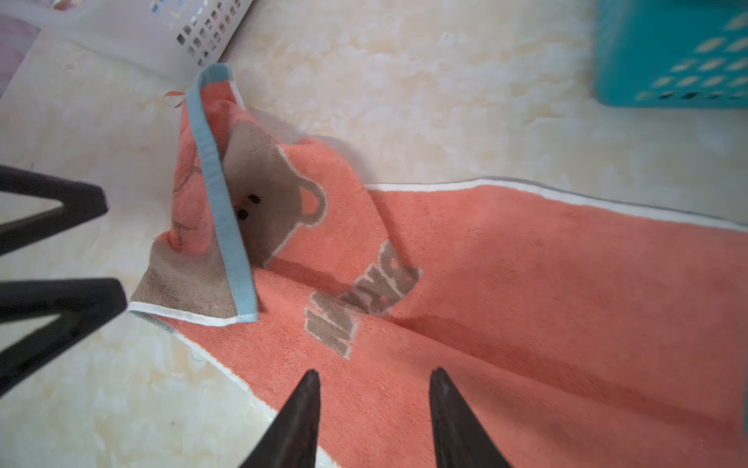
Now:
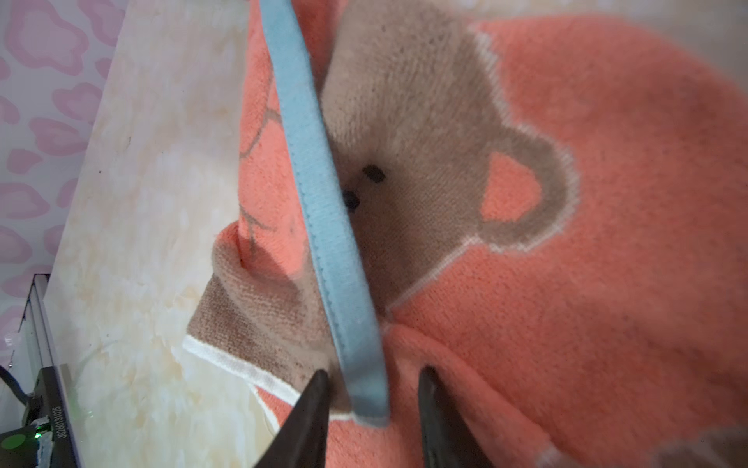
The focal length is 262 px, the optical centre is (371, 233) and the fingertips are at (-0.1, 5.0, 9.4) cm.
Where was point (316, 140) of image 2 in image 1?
[220, 181]
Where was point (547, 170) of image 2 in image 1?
[317, 192]
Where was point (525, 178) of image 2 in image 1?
[312, 196]
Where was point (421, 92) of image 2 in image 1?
[264, 164]
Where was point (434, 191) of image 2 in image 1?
[281, 205]
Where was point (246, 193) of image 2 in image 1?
[177, 210]
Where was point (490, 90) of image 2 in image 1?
[287, 164]
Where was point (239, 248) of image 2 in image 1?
[170, 244]
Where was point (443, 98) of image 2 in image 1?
[272, 166]
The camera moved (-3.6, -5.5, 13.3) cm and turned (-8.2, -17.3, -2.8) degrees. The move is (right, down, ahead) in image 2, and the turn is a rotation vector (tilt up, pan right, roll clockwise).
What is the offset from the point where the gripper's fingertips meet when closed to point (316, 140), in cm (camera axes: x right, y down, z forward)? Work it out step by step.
Match in image 1: (220, 181)
Lens distortion: small, but non-square pixels can throw off triangulation
Depth by eye ≈ 8.3 cm
Right of the camera ≈ -1.8 cm
Down from the camera ≈ -2.7 cm
Offset = (right, down, depth) − fingertips = (-1.8, -2.7, 8.3) − (-0.1, 5.0, 9.4) = (-1.7, -7.7, -1.1) cm
Would the fingertips close on that exact spot? no
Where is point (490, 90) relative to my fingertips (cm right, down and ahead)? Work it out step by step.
Match in image 1: (287, 164)
Lens distortion: small
With the camera's turn undone = (287, 164) rotated by (8.2, 17.3, 2.8) degrees = (371, 124)
Parallax in x = 371 − 490 = -119 px
Pixels from centre = 371 − 371 = 0 px
Depth = (focal length × move right − pixels from centre × move ahead) / parallax = (262 × (-3.6) − 0 × 13.3) / (-119) = (-943.2 − 0) / (-119) = -943.2 / (-119) = 7.9 cm
Right of the camera ≈ 3.6 cm
Down from the camera ≈ -4.0 cm
Offset = (right, down, depth) − fingertips = (3.6, -4.0, 7.9) − (-0.1, 5.0, 9.4) = (3.7, -9.0, -1.5) cm
Would the fingertips close on that exact spot? no
